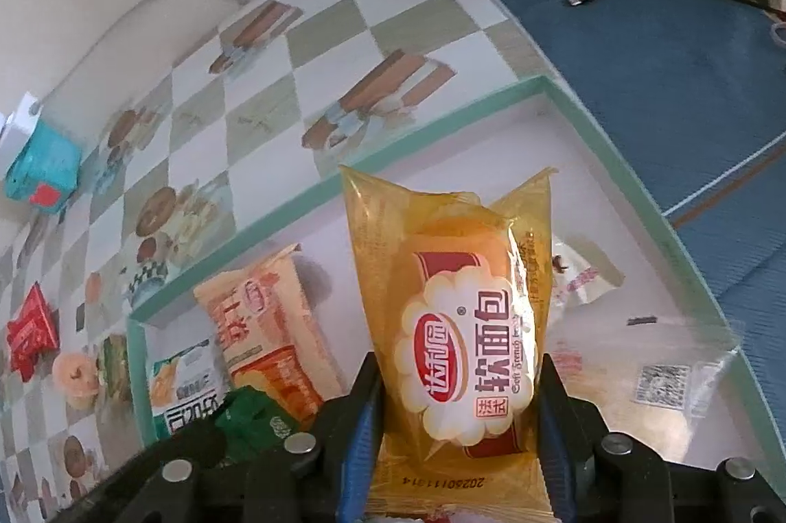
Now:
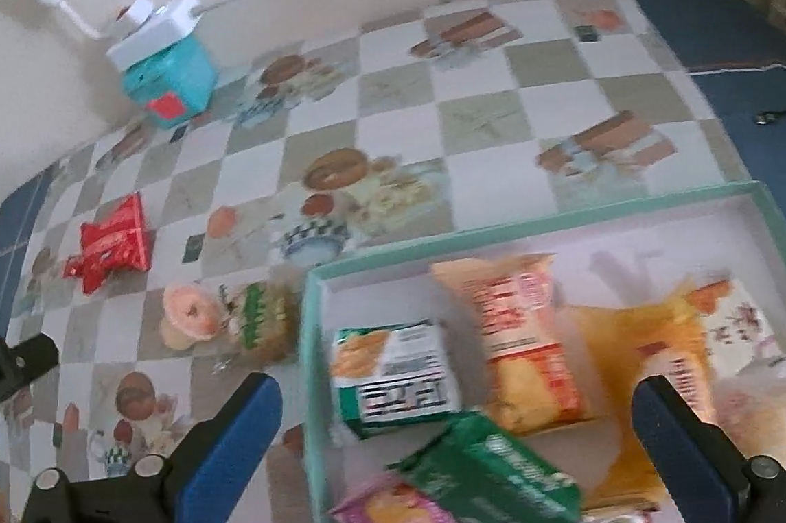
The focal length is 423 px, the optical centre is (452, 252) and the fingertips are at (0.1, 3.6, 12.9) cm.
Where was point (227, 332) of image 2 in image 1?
[100, 385]
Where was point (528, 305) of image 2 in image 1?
[250, 313]
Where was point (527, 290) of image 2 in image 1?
[250, 298]
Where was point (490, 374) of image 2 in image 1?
[232, 389]
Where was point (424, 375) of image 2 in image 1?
[204, 394]
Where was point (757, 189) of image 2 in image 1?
[548, 84]
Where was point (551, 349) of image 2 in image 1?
[278, 355]
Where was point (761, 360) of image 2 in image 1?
[580, 308]
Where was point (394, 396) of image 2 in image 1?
[187, 418]
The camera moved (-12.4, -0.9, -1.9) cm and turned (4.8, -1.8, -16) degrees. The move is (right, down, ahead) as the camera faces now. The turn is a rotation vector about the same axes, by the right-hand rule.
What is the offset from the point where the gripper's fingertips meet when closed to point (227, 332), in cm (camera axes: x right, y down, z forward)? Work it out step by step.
Same point in image 1: (100, 385)
Lens distortion: too large to triangulate
Depth by eye ≈ 23.1 cm
Right of the camera ≈ -13.9 cm
Down from the camera ≈ 4.9 cm
Offset = (right, down, depth) - fingertips = (-13.9, 4.9, 23.1) - (0.1, 3.6, 12.9) = (-14.0, 1.3, 10.2) cm
Between the fingers? no
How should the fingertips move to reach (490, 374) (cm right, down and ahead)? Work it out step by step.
Same point in image 1: (232, 389)
Lens distortion: too large to triangulate
Depth by eye ≈ 18.5 cm
Right of the camera ≈ 1.7 cm
Down from the camera ≈ 5.5 cm
Offset = (right, down, depth) - fingertips = (1.7, 5.5, 18.5) - (0.1, 3.6, 12.9) = (1.6, 1.9, 5.6) cm
Between the fingers? no
